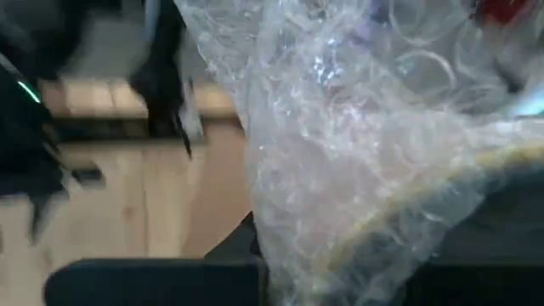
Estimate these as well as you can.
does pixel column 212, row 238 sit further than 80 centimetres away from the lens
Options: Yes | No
No

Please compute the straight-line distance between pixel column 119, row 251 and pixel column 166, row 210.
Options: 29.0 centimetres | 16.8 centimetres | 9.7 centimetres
9.7 centimetres

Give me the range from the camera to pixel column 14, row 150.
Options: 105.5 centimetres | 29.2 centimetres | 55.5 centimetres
29.2 centimetres

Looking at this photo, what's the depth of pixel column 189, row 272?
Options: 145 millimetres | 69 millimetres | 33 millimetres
33 millimetres

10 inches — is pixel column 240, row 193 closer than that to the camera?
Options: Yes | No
No

